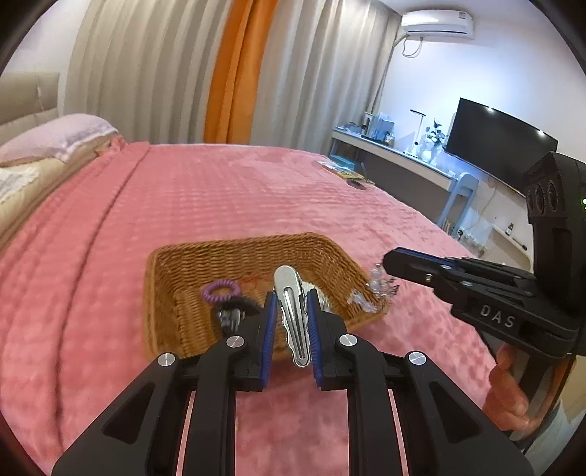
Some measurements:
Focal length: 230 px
Compared with point <324, 221>, point <141, 169> is farther from the lens by 0.12 m.
The estimated depth of point <125, 177> from the camera is 0.57 m.
The distance from the camera to point <334, 169> exceeds that to point <238, 355> by 1.04 m.
For point <443, 104> versus point <437, 181>, closer to the camera is point <437, 181>.
